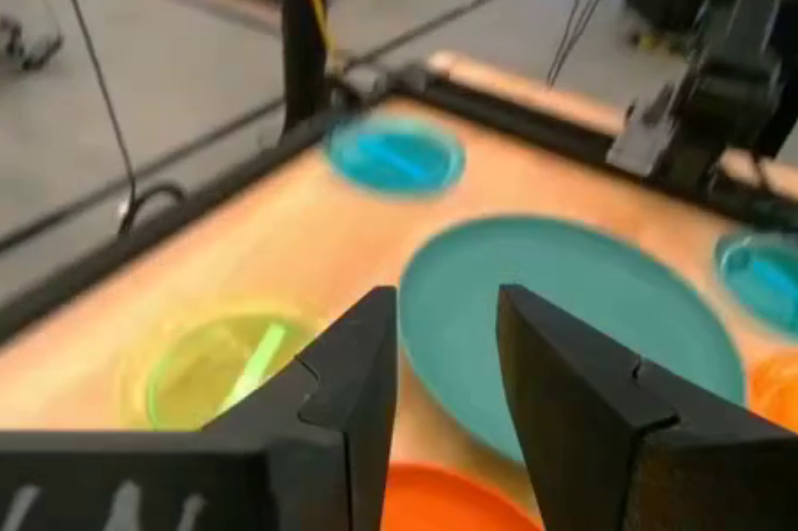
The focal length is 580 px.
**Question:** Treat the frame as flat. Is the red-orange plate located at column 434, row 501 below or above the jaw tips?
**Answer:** Below

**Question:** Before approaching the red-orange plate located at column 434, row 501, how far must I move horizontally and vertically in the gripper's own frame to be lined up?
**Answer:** Right by 0.6 in and down by 8.2 in

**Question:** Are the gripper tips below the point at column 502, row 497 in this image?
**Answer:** No

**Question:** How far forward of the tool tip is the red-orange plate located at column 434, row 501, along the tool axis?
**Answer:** About 6.1 in

